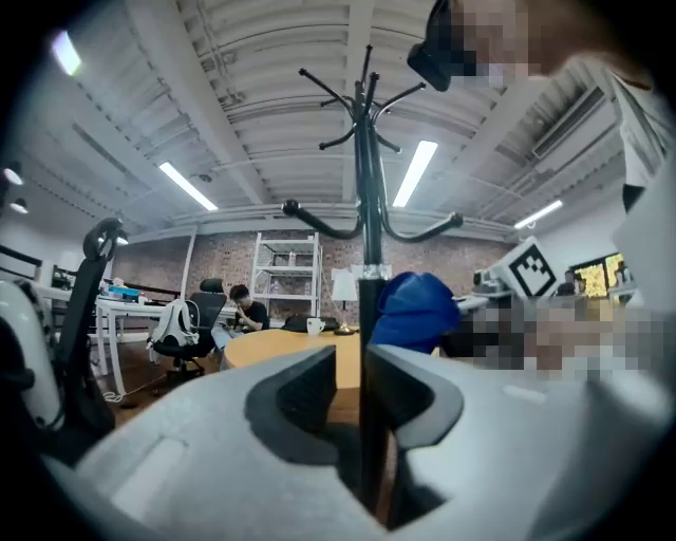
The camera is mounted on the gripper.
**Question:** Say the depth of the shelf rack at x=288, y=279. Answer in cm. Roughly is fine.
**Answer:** 265

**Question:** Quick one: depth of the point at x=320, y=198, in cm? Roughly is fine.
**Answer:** 284

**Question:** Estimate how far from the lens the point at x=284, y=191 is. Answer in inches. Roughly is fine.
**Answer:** 103

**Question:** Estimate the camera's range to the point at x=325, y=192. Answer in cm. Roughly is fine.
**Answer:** 269

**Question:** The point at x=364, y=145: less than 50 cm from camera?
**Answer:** Yes

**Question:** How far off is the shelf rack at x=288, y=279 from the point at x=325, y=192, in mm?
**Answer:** 1674

